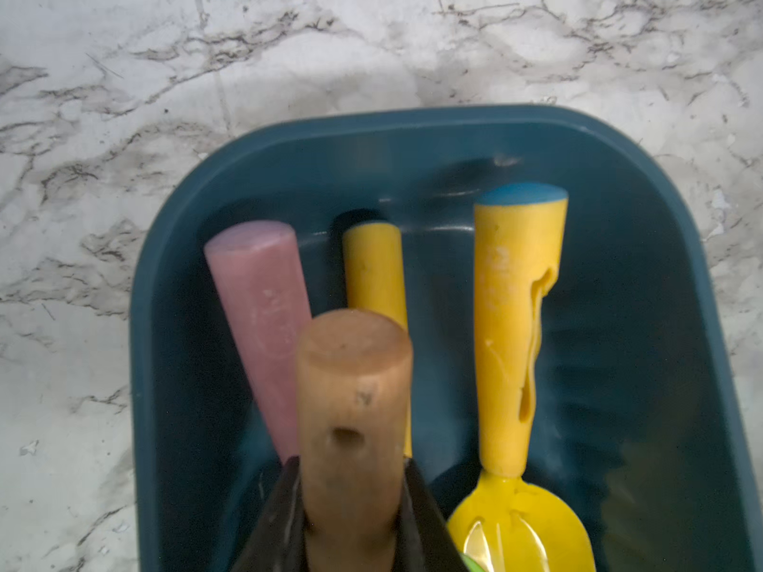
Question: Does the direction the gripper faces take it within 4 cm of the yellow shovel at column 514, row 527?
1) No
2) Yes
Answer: 1

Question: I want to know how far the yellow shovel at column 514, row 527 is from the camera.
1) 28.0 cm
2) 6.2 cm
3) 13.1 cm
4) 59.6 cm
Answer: 3

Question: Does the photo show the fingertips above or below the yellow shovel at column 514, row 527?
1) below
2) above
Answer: 2

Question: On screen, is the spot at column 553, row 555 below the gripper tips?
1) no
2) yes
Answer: 2

